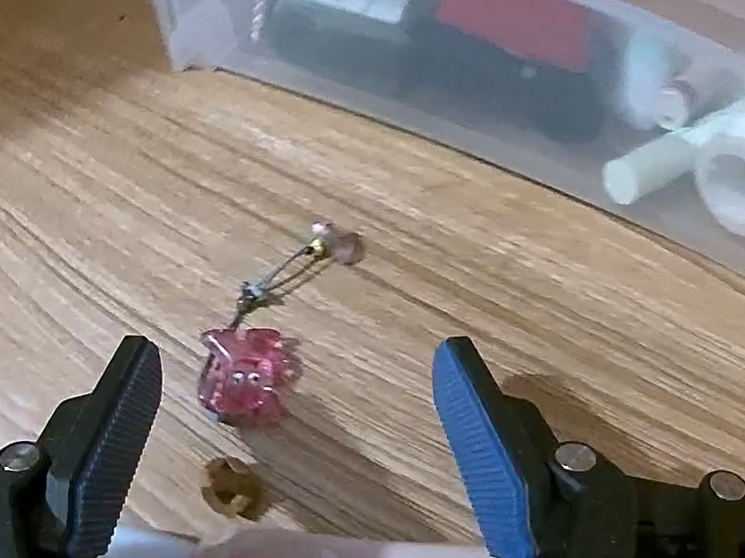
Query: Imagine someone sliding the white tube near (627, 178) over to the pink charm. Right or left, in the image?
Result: left
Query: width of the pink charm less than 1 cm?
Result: no
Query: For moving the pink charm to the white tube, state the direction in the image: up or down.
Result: up
